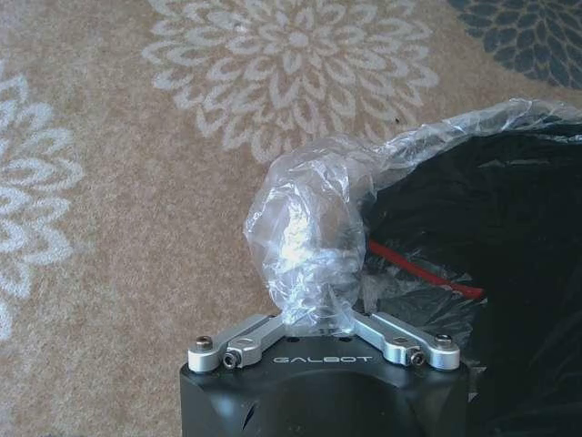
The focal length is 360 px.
In this image, the depth of the spot at (165, 365) is roughly 394 millimeters.
In the depth comparison of the spot at (45, 174) and the spot at (474, 52), the closer one is the spot at (45, 174).
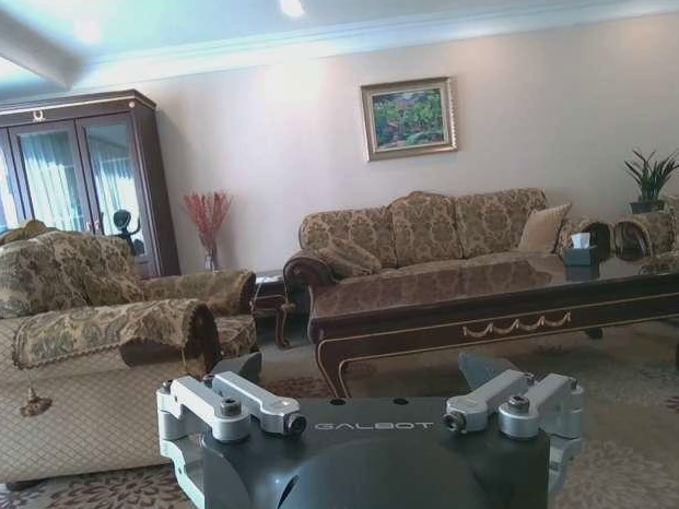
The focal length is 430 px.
In this image, the depth of the spot at (385, 359) is roughly 2529 millimeters.
In the depth comparison of the spot at (69, 26) and the spot at (617, 167), the closer one is the spot at (69, 26).
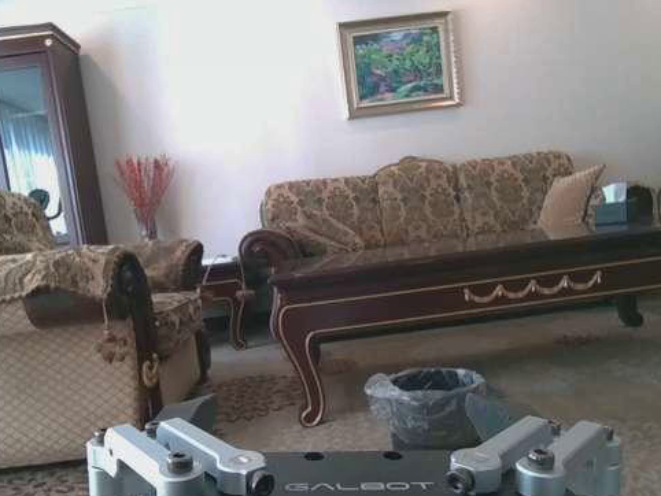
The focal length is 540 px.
In this image, the depth of the spot at (653, 17) is roughly 3892 millimeters.
In the depth comparison of the spot at (471, 169) and the spot at (76, 329), the closer one is the spot at (76, 329).
